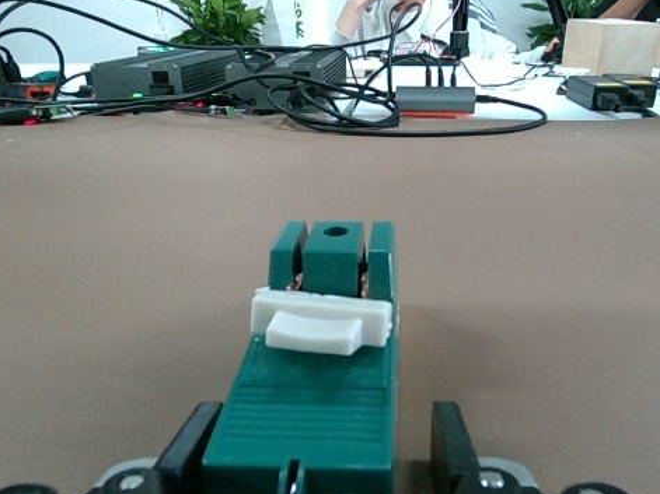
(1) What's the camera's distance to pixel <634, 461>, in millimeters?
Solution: 151mm
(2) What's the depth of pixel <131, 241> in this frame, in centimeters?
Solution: 31.8cm
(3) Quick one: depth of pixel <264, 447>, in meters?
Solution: 0.129m
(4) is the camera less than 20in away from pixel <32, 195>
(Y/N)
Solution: Y
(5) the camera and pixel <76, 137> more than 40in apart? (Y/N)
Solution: N
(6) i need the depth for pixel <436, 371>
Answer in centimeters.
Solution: 19.5cm
